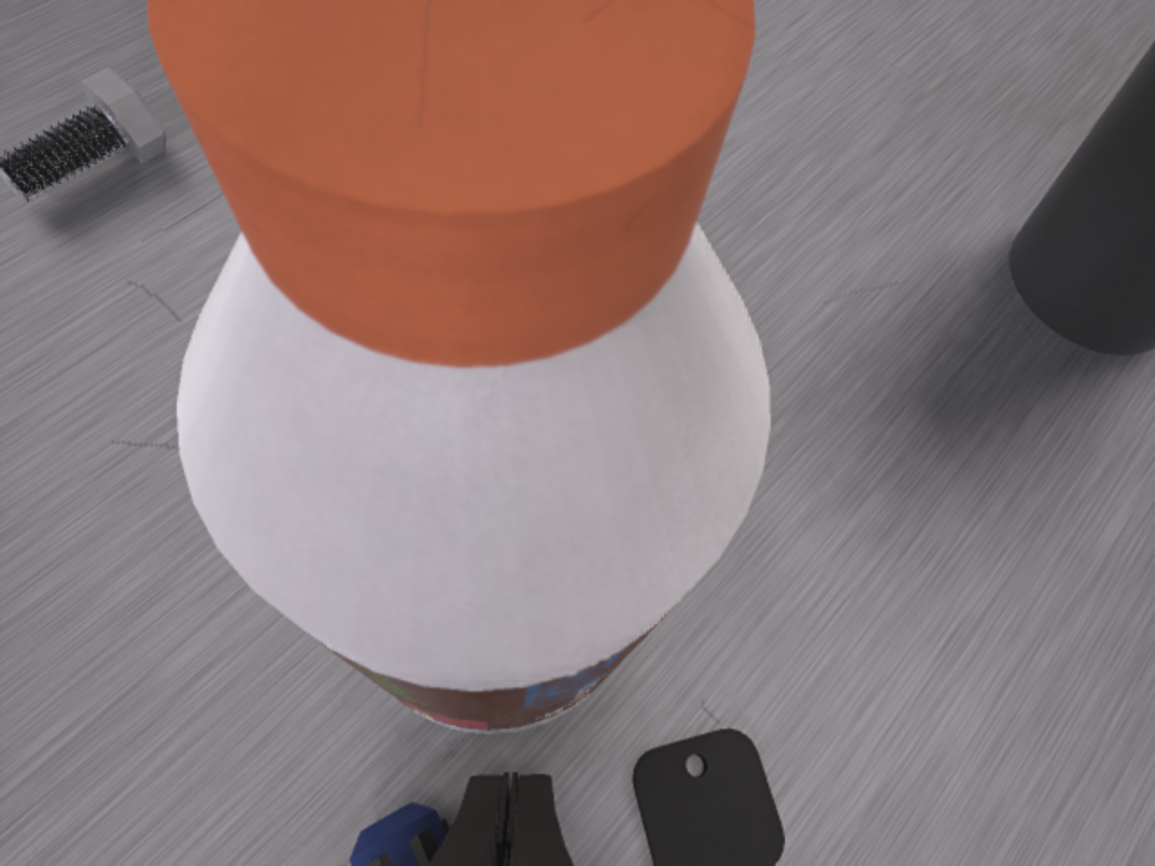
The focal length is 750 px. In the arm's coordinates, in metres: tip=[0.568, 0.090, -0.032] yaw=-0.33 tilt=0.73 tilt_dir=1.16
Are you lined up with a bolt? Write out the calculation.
Bolt: at (85, 138)
Going straight down, the gripper lands at: (511, 786)
Offset right in the image ≈ -0.106 m
Offset up in the image ≈ 0.143 m
Image right, in the arm's axes = (cos(yaw), sin(yaw)) = (cos(-0.33), sin(-0.33)) = (0.946, -0.324)
Image up, in the arm's axes = (-sin(yaw), cos(yaw)) = (0.324, 0.946)
Move = offset right × image right + offset up × image up = -0.106 × (0.946, -0.324) + 0.143 × (0.324, 0.946) = (-0.054, 0.170) m
New position = tip + move = (0.568, 0.090) + (-0.054, 0.170) = (0.514, 0.260) m
Distance to move = √((-0.054)² + 0.170²) = 0.178 m
Lined up (within 0.02 m)? 0.178 ≥ 0.02, so no
